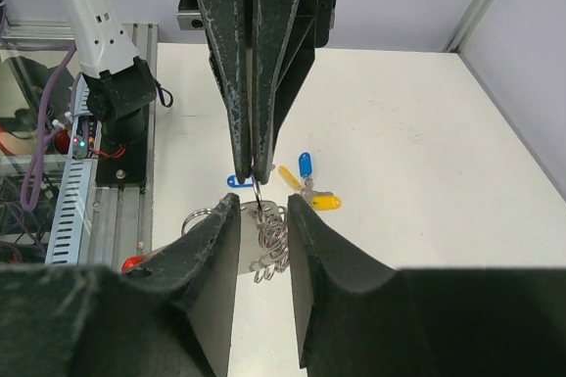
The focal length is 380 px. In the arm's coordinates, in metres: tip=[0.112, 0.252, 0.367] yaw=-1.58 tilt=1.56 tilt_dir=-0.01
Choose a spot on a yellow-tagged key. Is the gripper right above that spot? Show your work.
Yellow-tagged key: at (323, 202)
Going straight down, the gripper lands at: (219, 371)
Error right in the picture ~ 0.136 m
Error up in the picture ~ 0.231 m
Picture right, in the arm's axes = (cos(yaw), sin(yaw)) = (cos(-1.58), sin(-1.58)) = (-0.009, -1.000)
Picture up, in the arm's axes = (-sin(yaw), cos(yaw)) = (1.000, -0.009)
Move = error right * picture right + error up * picture up = 0.136 * (-0.009, -1.000) + 0.231 * (1.000, -0.009) = (0.230, -0.138) m
Target = tip + move = (0.112, 0.252) + (0.230, -0.138) = (0.342, 0.114) m
Length of the move = sqrt(0.230**2 + (-0.138)**2) = 0.268 m
Lined up (within 0.02 m)? 0.268 >= 0.02, so no
